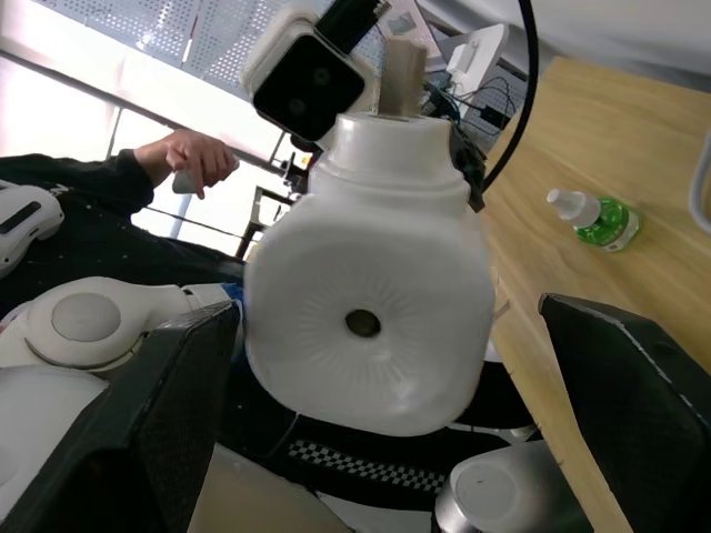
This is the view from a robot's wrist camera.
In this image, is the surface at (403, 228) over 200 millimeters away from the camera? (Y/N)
N.

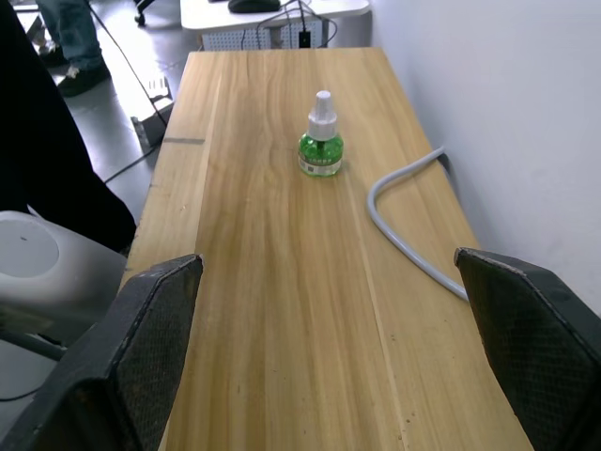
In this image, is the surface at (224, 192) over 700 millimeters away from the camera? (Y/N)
N.

